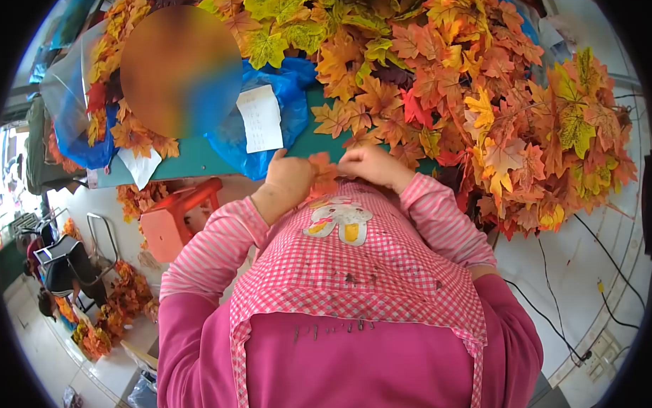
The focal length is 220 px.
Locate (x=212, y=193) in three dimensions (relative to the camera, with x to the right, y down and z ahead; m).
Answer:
(-0.648, -0.060, 1.133)

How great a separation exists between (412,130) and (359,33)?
253mm

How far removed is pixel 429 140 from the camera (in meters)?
0.45

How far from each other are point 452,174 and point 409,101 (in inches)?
7.21

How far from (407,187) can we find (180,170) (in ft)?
1.86

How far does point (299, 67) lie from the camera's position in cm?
36.8

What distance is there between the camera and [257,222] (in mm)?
296

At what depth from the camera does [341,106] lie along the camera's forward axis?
44.7 cm

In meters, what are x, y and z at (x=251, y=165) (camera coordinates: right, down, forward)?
(-0.171, -0.087, 0.474)

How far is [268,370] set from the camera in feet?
0.40

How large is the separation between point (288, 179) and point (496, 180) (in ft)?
1.28

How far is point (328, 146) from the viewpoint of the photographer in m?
0.48

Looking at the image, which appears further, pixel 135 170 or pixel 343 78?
pixel 135 170

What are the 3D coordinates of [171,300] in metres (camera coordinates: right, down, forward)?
(-0.207, 0.129, 0.218)

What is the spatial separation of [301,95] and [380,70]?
0.589ft

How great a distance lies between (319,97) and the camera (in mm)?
440

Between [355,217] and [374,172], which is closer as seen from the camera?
[355,217]

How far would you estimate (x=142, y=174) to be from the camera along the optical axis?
48.3 centimetres

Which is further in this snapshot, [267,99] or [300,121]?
[300,121]

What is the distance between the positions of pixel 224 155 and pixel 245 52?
9.41 inches

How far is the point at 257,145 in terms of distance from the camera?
0.45 metres

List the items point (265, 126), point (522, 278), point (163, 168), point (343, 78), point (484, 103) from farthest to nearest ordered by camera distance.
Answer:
point (522, 278)
point (163, 168)
point (265, 126)
point (343, 78)
point (484, 103)

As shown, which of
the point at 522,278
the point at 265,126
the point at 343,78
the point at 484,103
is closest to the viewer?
the point at 484,103
